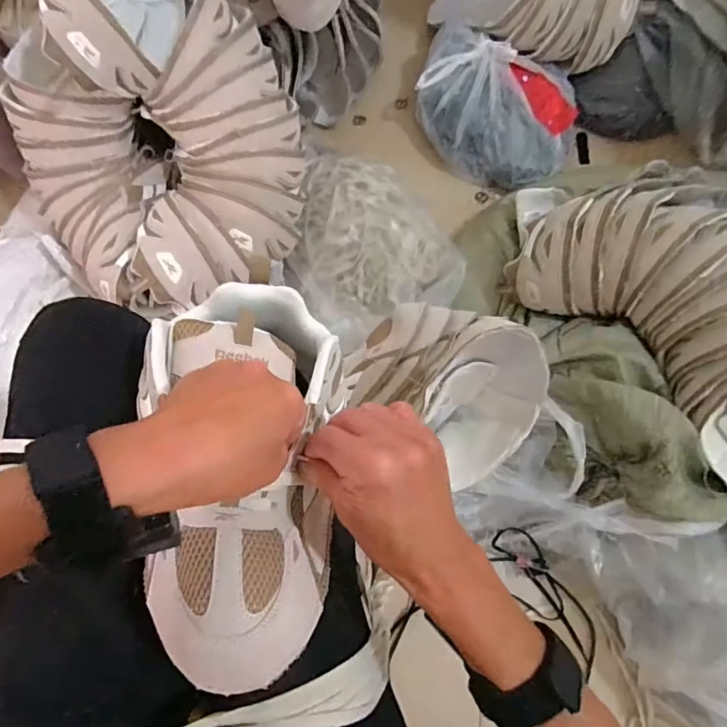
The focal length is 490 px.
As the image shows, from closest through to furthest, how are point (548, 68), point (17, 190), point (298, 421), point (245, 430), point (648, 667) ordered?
1. point (245, 430)
2. point (298, 421)
3. point (648, 667)
4. point (17, 190)
5. point (548, 68)

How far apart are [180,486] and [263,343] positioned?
0.14 meters

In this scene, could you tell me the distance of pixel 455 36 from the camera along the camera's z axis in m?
0.83

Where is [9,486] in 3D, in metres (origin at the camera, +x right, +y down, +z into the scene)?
(-0.123, 0.042, 0.155)

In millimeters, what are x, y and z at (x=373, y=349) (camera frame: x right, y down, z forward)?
(9, -14, 602)

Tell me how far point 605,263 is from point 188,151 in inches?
21.10

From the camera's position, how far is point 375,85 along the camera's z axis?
0.90 meters

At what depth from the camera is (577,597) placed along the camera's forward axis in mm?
697

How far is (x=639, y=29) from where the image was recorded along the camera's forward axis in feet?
2.83

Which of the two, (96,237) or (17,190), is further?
(17,190)

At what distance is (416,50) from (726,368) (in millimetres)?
716

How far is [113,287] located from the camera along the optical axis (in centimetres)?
61.8

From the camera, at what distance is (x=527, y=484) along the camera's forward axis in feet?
2.15

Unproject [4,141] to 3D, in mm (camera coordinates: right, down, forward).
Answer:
(-536, -327, 712)

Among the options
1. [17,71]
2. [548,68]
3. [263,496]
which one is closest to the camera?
[263,496]

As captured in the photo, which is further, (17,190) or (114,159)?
(17,190)

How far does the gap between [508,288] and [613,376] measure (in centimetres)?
17.9

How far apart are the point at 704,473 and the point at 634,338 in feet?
0.58

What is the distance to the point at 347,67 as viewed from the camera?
0.85m

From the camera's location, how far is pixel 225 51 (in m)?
0.61

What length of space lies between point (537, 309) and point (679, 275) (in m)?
0.16

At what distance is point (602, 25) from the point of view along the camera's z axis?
2.642 feet
